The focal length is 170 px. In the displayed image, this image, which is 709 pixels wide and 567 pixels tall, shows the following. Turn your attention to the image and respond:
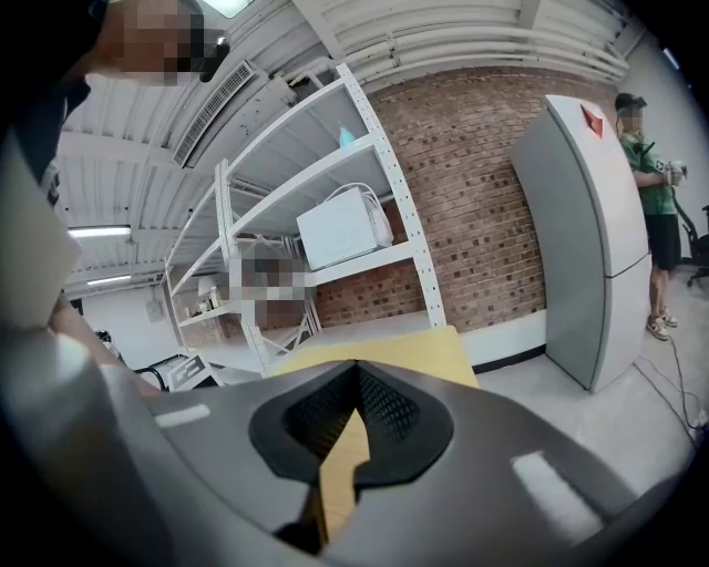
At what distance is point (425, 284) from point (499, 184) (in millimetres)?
1038

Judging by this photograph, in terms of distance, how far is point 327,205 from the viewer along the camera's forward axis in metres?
0.593

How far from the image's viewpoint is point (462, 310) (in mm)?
1043

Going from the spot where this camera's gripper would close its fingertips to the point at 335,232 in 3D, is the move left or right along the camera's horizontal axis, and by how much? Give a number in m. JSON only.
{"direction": "left", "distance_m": 0.084}

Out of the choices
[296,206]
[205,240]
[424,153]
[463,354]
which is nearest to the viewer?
[463,354]

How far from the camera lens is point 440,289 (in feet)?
3.536

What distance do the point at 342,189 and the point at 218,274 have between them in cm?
163.1

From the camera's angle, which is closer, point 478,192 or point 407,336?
point 407,336

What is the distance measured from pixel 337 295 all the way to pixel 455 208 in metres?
1.075

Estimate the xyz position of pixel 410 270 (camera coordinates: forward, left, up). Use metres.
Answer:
(1.120, -0.348, 0.049)

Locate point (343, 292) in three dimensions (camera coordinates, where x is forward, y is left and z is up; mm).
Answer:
(1312, 125, -119)

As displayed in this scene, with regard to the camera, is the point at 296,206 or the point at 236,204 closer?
the point at 296,206

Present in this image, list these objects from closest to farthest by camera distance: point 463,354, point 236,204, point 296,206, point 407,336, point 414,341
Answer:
point 463,354
point 414,341
point 407,336
point 296,206
point 236,204

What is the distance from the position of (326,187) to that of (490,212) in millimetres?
1035

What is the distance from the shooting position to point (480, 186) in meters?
0.890

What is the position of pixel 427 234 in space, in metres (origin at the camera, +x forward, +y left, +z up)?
(1.059, -0.452, 0.294)

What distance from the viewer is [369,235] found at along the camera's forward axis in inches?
21.99

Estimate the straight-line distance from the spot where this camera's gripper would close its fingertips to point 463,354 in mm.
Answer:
347

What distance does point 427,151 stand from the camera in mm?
965

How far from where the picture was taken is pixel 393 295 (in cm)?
118.2

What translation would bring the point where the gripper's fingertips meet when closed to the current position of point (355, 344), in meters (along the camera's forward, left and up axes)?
(0.474, 0.010, -0.191)

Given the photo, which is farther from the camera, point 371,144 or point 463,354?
point 371,144

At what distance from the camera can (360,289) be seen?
126.0 centimetres

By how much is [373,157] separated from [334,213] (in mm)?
315

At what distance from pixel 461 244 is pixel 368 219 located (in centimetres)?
77.6

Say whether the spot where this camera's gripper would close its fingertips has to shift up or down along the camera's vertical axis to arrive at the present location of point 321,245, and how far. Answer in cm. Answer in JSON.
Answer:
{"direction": "up", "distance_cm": 17.8}

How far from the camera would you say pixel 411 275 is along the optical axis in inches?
44.19
